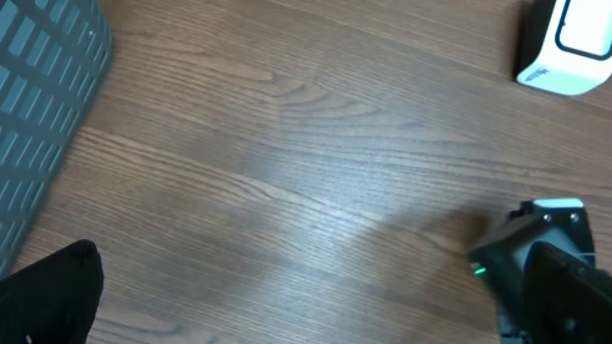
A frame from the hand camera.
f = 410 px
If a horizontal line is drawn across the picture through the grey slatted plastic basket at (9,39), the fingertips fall below it.
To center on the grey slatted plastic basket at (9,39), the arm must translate left.
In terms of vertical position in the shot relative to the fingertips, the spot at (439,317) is further down.
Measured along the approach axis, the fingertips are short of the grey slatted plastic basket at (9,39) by 179mm.
